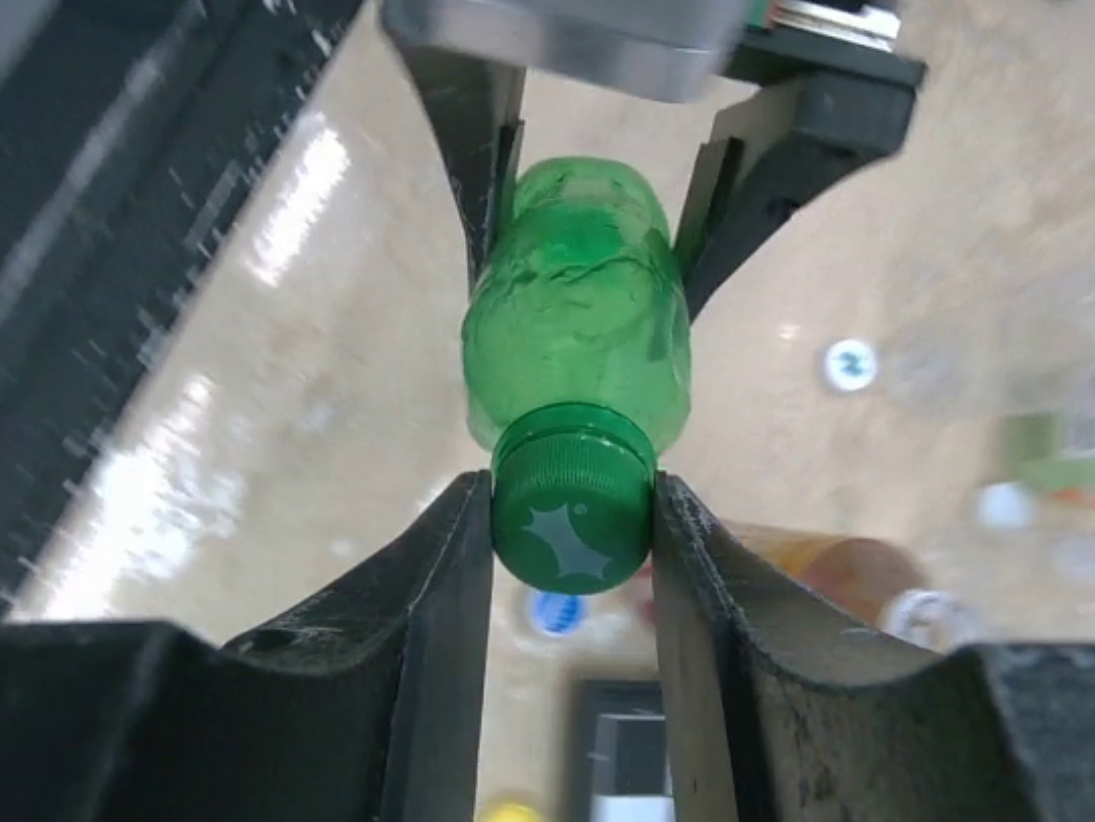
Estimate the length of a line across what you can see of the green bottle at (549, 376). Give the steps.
Physical size ≈ 5.2 cm
Endpoints: (466, 376), (689, 376)
Size in the image = 689 - 466 = 223 px
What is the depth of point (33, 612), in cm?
32.4
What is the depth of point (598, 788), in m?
0.344
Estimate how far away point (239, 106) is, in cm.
37.0
